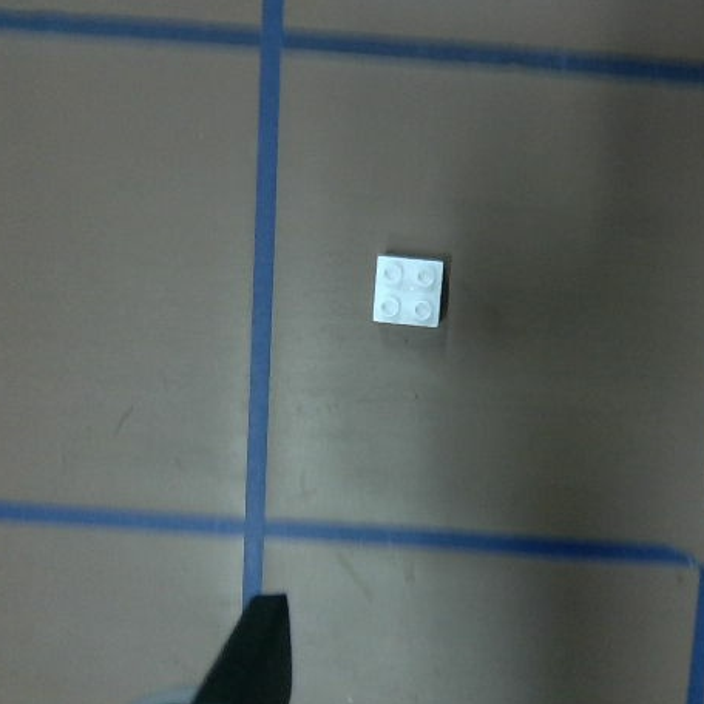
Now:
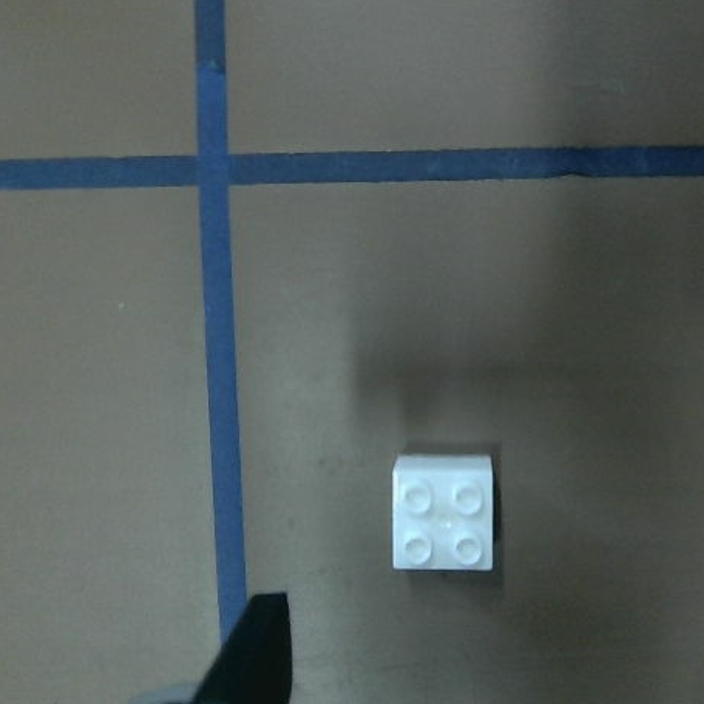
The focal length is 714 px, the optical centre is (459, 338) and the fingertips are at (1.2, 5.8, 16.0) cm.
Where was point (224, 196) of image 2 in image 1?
[277, 56]
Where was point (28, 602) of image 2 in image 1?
[119, 335]
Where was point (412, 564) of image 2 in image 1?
[385, 318]
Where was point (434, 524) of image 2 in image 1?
[402, 292]
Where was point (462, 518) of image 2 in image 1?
[420, 289]
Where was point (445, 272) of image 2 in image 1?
[423, 127]
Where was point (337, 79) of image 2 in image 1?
out of view
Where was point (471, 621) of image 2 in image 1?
[421, 371]
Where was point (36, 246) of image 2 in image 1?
[146, 79]
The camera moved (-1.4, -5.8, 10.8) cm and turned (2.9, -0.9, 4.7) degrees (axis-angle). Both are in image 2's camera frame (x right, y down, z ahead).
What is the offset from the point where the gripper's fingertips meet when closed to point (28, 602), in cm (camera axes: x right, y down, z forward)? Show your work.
Match in image 1: (119, 335)
Lens distortion: small
With the camera's turn undone = (119, 335) rotated by (-2.9, 0.9, -4.7) degrees = (134, 398)
Disparity in y = 398 - 602 = -204 px
Pixels from centre = 398 - 338 = 60 px
Depth = (focal length * move down - pixels from centre * move ahead) / disparity = (714 * (-5.8) - 60 * 10.8) / (-204) = (-4141.2 - 648) / (-204) = -4789.2 / (-204) = 23.5 cm
Right of the camera = (x - centre x) * depth / focal length = (28 - 459) * 23.5 / 714 = -14.2 cm
Down from the camera = (y - centre y) * depth / focal length = (602 - 338) * 23.5 / 714 = 8.7 cm
From the fingertips = (right, down, depth) - fingertips = (-14.2, 8.7, 23.5) - (1.2, 5.8, 16.0) = (-15.4, 2.9, 7.5) cm
Between the fingers? no
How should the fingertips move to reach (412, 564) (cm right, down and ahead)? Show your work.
Match in image 1: (385, 318)
Lens distortion: small
With the camera's turn undone = (385, 318) rotated by (-2.9, 0.9, -4.7) degrees = (396, 360)
Disparity in y = 360 - 564 = -204 px
Pixels from centre = 360 - 338 = 22 px
Depth = (focal length * move down - pixels from centre * move ahead) / disparity = (714 * (-5.8) - 22 * 10.8) / (-204) = (-4141.2 - 237.6) / (-204) = -4378.8 / (-204) = 21.5 cm
Right of the camera = (x - centre x) * depth / focal length = (412 - 459) * 21.5 / 714 = -1.4 cm
Down from the camera = (y - centre y) * depth / focal length = (564 - 338) * 21.5 / 714 = 6.8 cm
From the fingertips = (right, down, depth) - fingertips = (-1.4, 6.8, 21.5) - (1.2, 5.8, 16.0) = (-2.6, 1.0, 5.5) cm
Between the fingers? no
